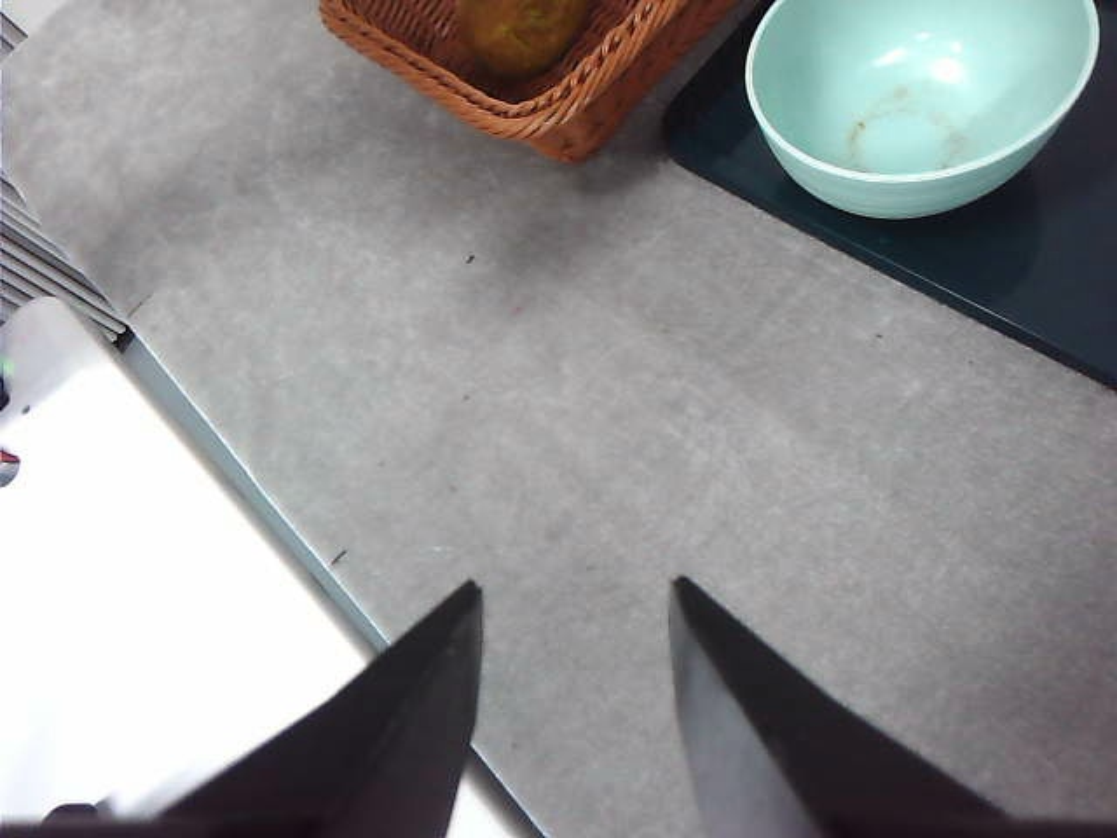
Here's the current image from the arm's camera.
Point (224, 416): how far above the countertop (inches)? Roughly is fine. 0 in
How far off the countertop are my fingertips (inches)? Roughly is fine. 7 in
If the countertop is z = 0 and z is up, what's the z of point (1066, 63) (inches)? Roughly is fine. 2 in
